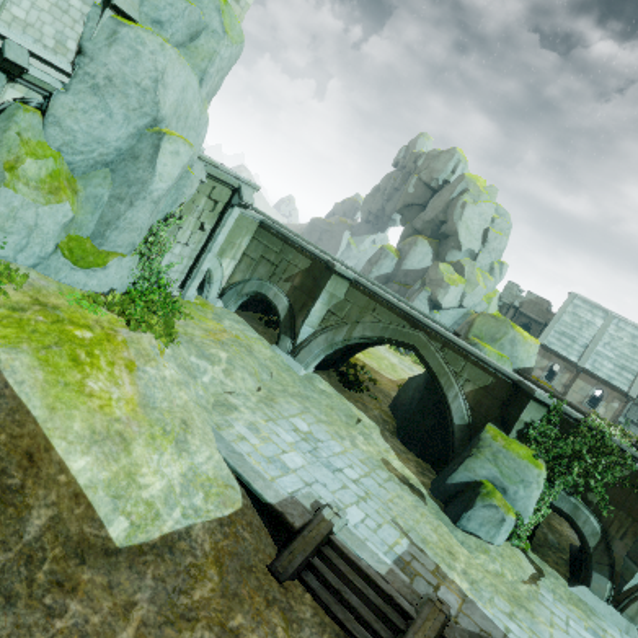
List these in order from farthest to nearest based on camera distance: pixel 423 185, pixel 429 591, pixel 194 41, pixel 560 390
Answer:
pixel 423 185
pixel 560 390
pixel 194 41
pixel 429 591

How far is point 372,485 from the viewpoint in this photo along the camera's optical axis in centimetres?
1739

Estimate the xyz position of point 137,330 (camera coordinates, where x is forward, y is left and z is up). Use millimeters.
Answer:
(15012, 5206, -257)

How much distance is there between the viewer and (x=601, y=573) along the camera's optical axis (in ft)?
61.4

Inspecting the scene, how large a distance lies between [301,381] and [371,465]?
5395 mm

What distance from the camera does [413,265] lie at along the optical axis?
54985 millimetres

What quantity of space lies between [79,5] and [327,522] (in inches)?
602

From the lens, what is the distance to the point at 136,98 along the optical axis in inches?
577

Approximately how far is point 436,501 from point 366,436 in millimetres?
3512

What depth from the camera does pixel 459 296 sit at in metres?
51.1

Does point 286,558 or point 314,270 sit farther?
point 314,270

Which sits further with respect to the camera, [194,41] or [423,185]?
[423,185]

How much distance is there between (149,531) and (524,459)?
1319 centimetres

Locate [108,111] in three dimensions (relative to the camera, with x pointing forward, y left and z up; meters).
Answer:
(14.55, 6.20, 6.12)

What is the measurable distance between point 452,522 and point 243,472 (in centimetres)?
814

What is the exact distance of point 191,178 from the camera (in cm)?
1719

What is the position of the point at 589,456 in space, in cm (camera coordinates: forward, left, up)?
(1897, -929, -456)

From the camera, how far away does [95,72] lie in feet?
46.2

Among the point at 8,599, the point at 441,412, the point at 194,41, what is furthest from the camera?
the point at 441,412

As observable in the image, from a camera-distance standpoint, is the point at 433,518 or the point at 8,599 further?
the point at 433,518

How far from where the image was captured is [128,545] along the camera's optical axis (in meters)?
10.5

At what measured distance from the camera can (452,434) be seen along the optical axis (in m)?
21.0

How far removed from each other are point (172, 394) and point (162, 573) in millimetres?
4823
